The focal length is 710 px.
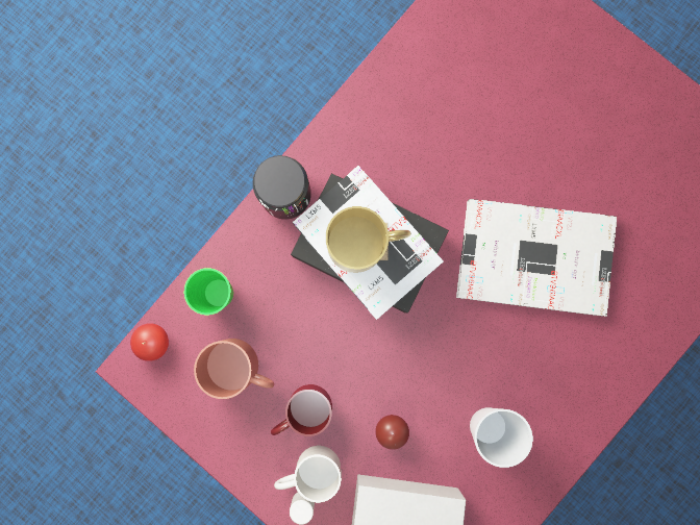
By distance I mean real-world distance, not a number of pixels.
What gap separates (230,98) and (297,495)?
1083mm

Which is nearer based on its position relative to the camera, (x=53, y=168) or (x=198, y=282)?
(x=198, y=282)

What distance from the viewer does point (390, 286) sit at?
112.6cm

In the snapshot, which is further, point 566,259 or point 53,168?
point 53,168

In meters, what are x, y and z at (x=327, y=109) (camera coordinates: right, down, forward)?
(-0.039, -0.264, 1.223)

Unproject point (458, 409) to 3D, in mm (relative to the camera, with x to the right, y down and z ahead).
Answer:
(181, 246, 1192)

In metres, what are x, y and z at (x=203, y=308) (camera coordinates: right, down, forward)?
(-0.236, 0.075, 1.128)

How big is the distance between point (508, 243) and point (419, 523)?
47.1cm

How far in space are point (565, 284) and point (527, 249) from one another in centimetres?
8.4

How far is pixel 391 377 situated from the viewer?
119.4 centimetres

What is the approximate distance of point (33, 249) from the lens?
1.804 meters

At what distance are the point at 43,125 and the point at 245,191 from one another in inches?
22.31

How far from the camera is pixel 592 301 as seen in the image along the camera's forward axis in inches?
46.71

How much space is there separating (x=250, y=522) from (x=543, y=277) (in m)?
1.026

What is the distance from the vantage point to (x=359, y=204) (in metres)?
1.134

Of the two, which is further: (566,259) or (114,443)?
(114,443)

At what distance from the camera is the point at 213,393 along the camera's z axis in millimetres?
1106

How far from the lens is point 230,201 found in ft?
5.970

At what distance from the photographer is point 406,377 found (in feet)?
3.918

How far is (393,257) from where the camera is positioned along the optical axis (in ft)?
3.703

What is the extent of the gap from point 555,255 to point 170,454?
3.629 ft
